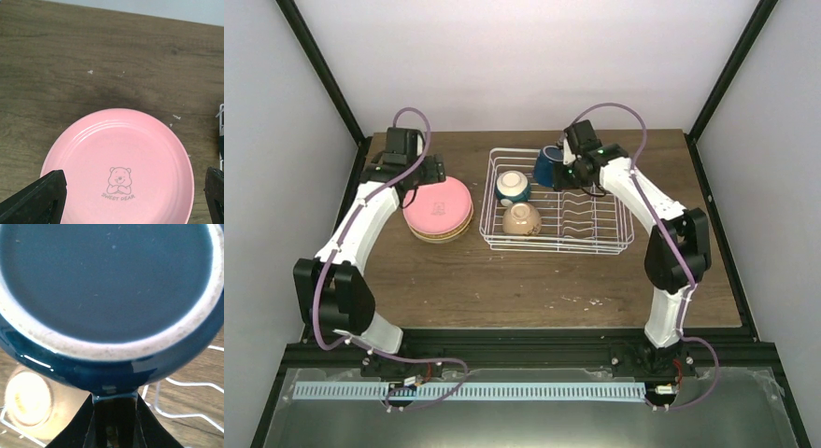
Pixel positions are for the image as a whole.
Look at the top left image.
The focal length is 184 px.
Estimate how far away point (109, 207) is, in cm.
24.6
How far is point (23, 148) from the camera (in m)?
0.294
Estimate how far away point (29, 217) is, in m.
0.064
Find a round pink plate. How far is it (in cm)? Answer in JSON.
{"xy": [123, 154], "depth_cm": 26.7}
